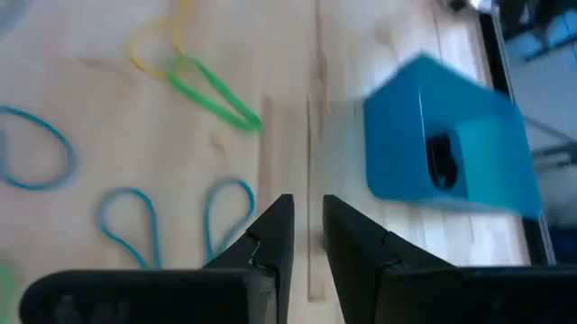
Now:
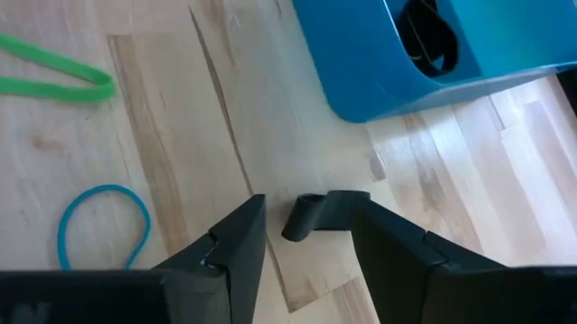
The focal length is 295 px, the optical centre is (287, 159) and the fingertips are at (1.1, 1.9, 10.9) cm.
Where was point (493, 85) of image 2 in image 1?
[474, 208]
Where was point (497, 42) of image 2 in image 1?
[485, 181]
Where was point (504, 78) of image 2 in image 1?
[482, 206]
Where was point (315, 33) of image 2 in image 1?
[373, 134]
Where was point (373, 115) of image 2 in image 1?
[391, 197]
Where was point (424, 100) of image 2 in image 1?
[426, 200]
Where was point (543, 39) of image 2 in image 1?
[515, 189]
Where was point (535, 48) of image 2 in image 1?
[508, 194]
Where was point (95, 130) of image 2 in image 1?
[242, 147]
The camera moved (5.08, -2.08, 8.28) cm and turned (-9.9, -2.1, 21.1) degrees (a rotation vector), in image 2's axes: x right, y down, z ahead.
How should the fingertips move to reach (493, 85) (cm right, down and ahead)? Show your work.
Same point in image 1: (474, 208)
Lens distortion: small
Corrected for the turn = (474, 208) rotated by (9.9, 2.1, -21.1) degrees = (487, 84)
Disparity in x = 487 - 493 = -6 px, too small to triangulate
Estimated depth ≈ 16.9 cm
Right of the camera ≈ 12.0 cm
Down from the camera ≈ -4.4 cm
Offset = (right, down, depth) - fingertips = (12.0, -4.4, 16.9) - (1.1, 1.9, 10.9) = (10.9, -6.3, 6.0) cm
Between the fingers? no
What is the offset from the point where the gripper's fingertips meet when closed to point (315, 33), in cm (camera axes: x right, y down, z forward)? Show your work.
Same point in image 1: (373, 134)
Lens distortion: small
Corrected for the turn = (373, 134) rotated by (9.9, 2.1, -21.1) degrees = (363, 49)
Disparity in x = 363 - 315 = 48 px
Pixels from centre = 363 - 287 = 76 px
Depth = (focal length · move right - pixels from centre · move ahead) / disparity = (295 · 5.08 - 76 · 8.28) / 48 = (1498.6 - 629.28) / 48 = 869.32 / 48 = 18.1 cm
Right of the camera = (x - centre x) · depth / focal length = (315 - 287) · 18.1 / 295 = 1.7 cm
Down from the camera = (y - centre y) · depth / focal length = (33 - 159) · 18.1 / 295 = -7.7 cm
Offset = (right, down, depth) - fingertips = (1.7, -7.7, 18.1) - (1.1, 1.9, 10.9) = (0.6, -9.6, 7.2) cm
Between the fingers? no
